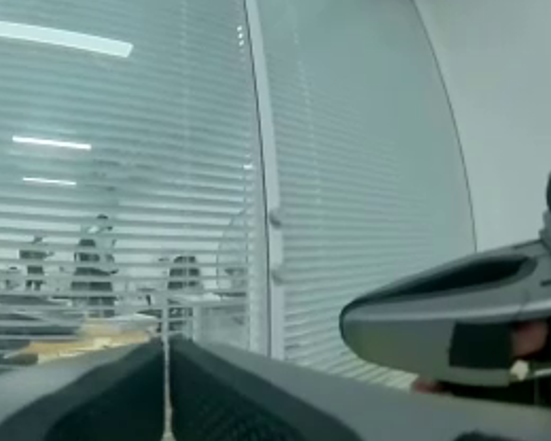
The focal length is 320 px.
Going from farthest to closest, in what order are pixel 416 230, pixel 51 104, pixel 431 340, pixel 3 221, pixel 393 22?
pixel 393 22 → pixel 416 230 → pixel 51 104 → pixel 3 221 → pixel 431 340

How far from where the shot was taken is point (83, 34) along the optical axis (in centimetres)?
43.4

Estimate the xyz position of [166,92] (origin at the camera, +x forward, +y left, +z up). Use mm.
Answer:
(529, 189, 236)

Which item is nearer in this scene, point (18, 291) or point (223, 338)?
point (18, 291)

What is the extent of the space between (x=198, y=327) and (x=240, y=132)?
14.83 inches

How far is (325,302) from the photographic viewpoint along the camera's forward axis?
712 millimetres

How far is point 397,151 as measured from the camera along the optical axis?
38.63 inches

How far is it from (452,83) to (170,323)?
4.994ft

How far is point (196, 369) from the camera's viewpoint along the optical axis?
9.2 centimetres

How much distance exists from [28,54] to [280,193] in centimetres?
54.0

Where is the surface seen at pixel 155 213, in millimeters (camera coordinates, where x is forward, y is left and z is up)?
(498, 193, 10)

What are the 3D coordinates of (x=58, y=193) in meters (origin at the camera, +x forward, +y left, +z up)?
(0.398, 0.318, 0.036)

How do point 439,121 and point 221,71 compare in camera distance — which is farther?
point 439,121

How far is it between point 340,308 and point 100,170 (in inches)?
22.88

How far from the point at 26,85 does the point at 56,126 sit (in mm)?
87

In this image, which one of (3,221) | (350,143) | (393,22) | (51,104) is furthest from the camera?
(393,22)

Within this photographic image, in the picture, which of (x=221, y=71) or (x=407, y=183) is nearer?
(x=221, y=71)

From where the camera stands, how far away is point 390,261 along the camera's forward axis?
2.908ft

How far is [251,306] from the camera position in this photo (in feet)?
1.961

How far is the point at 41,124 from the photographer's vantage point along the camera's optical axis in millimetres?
383

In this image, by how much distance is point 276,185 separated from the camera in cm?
64.2

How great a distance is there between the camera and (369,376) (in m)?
0.794

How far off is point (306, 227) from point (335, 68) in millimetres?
466
